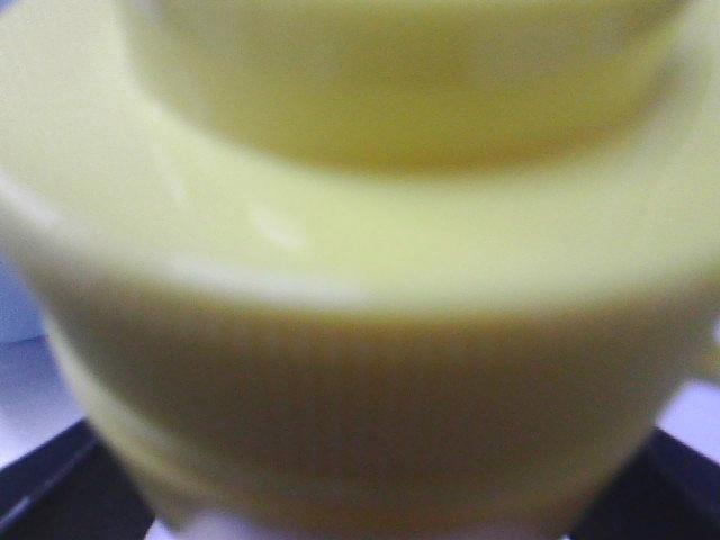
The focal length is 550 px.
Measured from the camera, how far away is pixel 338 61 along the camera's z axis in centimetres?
15.4

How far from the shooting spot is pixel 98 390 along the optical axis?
0.346ft

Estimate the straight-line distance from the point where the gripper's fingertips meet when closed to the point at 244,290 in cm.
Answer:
3.7

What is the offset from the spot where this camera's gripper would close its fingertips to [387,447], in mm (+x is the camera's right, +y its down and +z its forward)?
(3, 3, -15)

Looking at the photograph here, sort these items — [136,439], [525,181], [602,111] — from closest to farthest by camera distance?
[136,439] < [525,181] < [602,111]

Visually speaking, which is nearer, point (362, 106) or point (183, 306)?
point (183, 306)

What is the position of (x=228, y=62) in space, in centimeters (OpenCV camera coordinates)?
(-3.6, -5.6, 15.9)

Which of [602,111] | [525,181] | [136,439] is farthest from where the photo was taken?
[602,111]

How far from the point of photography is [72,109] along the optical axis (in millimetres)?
161

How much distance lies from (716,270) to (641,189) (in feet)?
0.088

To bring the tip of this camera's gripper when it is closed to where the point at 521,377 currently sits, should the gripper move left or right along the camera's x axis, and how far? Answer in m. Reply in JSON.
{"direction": "right", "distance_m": 0.029}

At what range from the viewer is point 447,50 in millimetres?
158

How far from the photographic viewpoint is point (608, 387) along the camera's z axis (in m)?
0.112

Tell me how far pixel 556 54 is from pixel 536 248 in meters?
0.077

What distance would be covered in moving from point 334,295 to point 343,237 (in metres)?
0.019

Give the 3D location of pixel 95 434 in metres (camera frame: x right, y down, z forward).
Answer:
(-0.040, 0.028, 0.087)

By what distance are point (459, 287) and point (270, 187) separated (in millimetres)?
60

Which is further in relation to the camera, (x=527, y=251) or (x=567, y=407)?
(x=527, y=251)

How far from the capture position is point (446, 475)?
3.97 inches

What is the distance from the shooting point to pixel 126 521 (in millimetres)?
93

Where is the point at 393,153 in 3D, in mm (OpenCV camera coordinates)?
(10, -28, 151)

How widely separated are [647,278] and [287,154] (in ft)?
0.313

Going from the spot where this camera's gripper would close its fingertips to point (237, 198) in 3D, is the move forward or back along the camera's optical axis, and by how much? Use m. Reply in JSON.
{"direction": "forward", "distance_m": 0.029}

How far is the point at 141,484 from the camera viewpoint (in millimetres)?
99

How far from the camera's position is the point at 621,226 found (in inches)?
5.15

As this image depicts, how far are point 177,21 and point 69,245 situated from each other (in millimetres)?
75

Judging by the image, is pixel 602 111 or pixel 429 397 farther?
pixel 602 111
